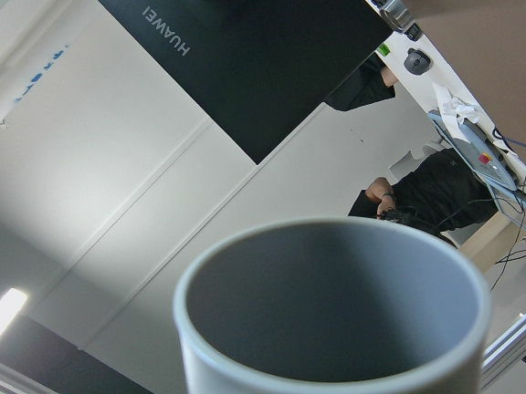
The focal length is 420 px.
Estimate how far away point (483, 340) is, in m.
0.105
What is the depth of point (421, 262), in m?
0.138
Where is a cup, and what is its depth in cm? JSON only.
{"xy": [315, 305], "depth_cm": 15.4}
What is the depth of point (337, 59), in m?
0.695
